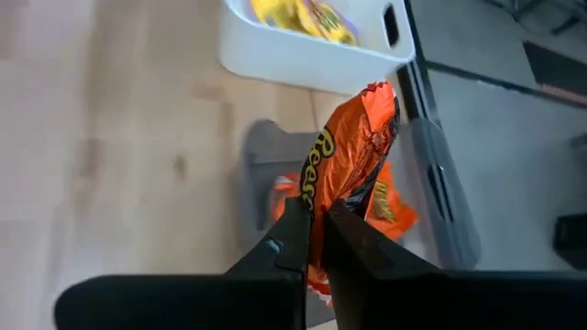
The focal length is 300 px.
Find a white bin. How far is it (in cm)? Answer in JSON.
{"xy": [268, 53], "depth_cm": 27.3}
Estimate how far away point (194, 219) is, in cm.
24.9
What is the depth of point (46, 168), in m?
0.221
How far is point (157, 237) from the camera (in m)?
0.235
